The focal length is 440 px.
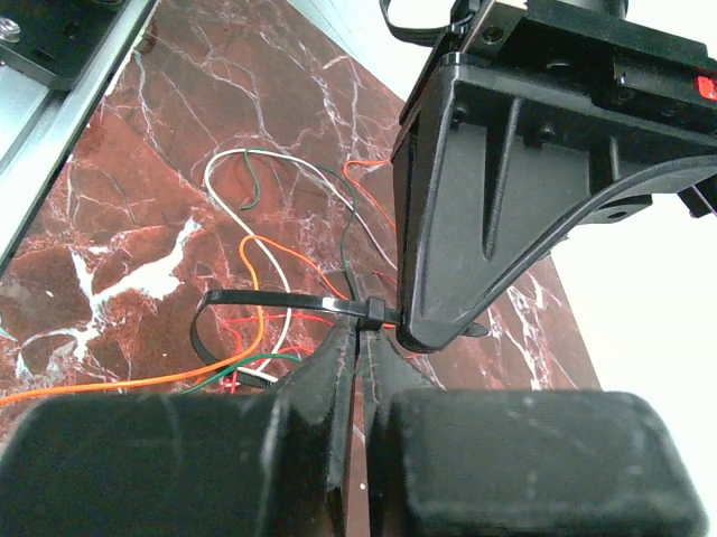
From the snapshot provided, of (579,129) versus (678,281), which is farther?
(678,281)

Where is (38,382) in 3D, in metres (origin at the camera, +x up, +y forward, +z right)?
(-0.045, 0.178, -0.133)

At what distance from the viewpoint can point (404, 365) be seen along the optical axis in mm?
98

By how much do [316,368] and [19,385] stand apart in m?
0.151

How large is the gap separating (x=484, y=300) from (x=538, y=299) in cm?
55.0

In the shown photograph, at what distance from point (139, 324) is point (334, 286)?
15.0 centimetres

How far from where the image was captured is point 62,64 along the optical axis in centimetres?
24.9

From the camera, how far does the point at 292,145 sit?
39.1cm

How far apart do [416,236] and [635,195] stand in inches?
3.12

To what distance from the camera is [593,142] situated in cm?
14.4

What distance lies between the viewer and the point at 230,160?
0.324 metres

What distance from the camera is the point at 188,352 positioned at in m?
0.229

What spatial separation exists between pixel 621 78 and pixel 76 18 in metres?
0.309

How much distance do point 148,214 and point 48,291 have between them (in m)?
0.073

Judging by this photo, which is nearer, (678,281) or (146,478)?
(146,478)

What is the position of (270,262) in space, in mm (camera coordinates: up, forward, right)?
(6, 303, -63)

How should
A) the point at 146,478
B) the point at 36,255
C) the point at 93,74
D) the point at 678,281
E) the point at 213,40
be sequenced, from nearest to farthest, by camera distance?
the point at 146,478
the point at 36,255
the point at 93,74
the point at 213,40
the point at 678,281

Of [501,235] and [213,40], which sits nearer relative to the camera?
[501,235]

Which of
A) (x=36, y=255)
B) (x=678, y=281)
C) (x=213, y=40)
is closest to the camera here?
(x=36, y=255)

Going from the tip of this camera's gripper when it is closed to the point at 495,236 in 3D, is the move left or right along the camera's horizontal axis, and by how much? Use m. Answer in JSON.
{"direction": "right", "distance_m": 0.047}

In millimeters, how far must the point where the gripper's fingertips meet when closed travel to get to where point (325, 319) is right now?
166

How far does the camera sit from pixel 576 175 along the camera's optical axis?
14.6cm

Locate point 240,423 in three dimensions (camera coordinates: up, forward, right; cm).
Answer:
(-1.1, 3.2, -0.9)

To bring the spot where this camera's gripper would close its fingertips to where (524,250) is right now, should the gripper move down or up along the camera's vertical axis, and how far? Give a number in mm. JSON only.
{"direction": "up", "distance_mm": 25}

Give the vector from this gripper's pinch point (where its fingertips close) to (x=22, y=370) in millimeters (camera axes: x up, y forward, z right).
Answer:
(-22, 28, -132)

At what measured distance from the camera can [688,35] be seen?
0.644m

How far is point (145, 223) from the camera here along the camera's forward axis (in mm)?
249
